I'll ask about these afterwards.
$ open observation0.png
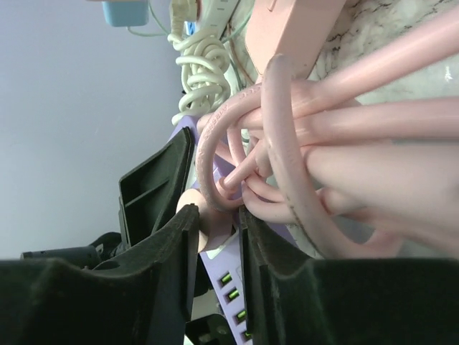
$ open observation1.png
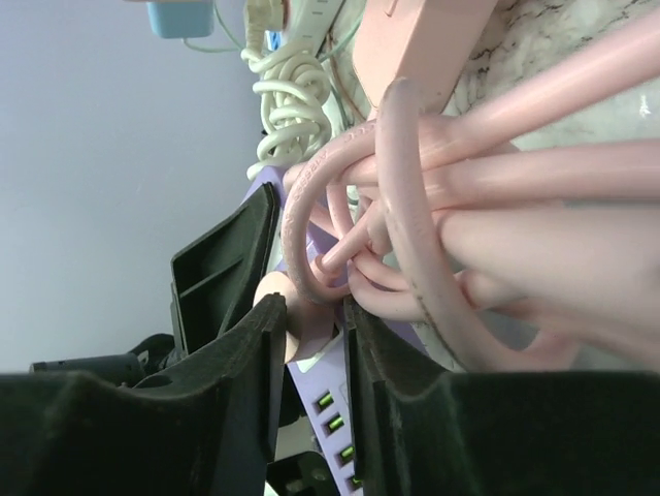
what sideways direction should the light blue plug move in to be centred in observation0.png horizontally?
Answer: right
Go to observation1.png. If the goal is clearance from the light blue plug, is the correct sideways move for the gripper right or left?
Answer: right
